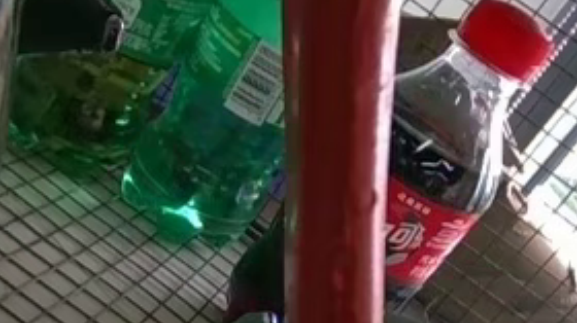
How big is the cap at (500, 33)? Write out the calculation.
Physical size ≈ 2.8 cm
Edge pixels: (468, 12), (543, 63)
Size in pixels = sqrt((543 - 468)^2 + (63 - 12)^2) = 91 px
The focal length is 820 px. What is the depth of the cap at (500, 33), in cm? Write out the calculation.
Depth = focal length * physical size / size in pixels = 820 * 2.8 / 91 = 25.2 cm
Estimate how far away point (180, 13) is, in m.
0.306
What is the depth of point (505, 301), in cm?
40.2
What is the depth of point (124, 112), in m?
0.328
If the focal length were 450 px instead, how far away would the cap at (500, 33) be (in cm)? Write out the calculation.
Depth = focal length * physical size / size in pixels = 450 * 2.8 / 91 = 13.8 cm
